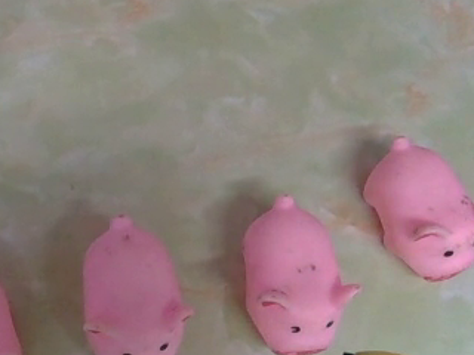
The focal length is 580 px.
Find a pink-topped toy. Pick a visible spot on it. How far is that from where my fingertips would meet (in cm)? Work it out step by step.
Where the fingertips would meet: at (163, 342), depth ≈ 9.5 cm
Pink-topped toy: at (431, 224), depth ≈ 19.1 cm
Forward = object depth − fingertip depth = 19.1 − 9.5 = 9.6 cm
Right of the fingertips ≈ 9.0 cm
Down from the fingertips ≈ -0.9 cm
Straight-line distance = √(forward² + right² + down²) = √(9.6² + 9.0² + (-0.9)²) = 13.2 cm
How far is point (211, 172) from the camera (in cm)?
21.9
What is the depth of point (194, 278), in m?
0.202
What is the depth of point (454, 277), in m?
0.211
